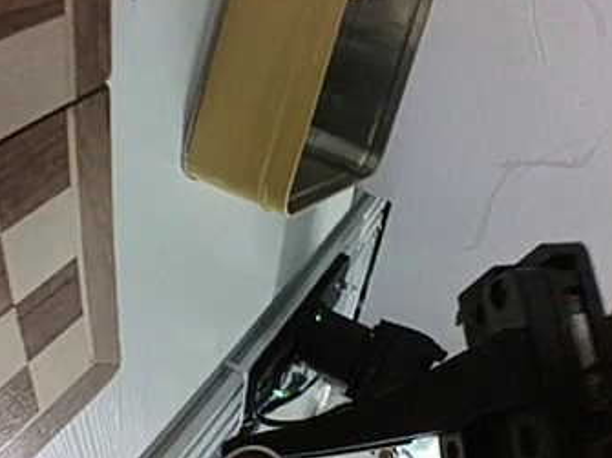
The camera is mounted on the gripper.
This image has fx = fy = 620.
### how far away is the point at x=44, y=128 from the camera in this shot
approximately 16.4cm

### What distance is the point at x=123, y=52 from the camera at?
approximately 22.2cm

### What is the true 3D distance from the point at x=150, y=453 to the point at x=44, y=128?
approximately 31.9cm

### Report the depth value at the point at x=242, y=276.
approximately 44.6cm

### For this image, determine the depth of the point at x=472, y=422.
approximately 14.4cm

### is the point at x=495, y=376 more distant from the lens than the point at x=444, y=137
Reply YES or NO.
NO

### Please tell me the depth of the point at x=150, y=453 as seen from the camera.
approximately 41.8cm

### Please compute the straight-line distance between the point at x=444, y=137 and the point at x=123, y=52.
approximately 47.2cm

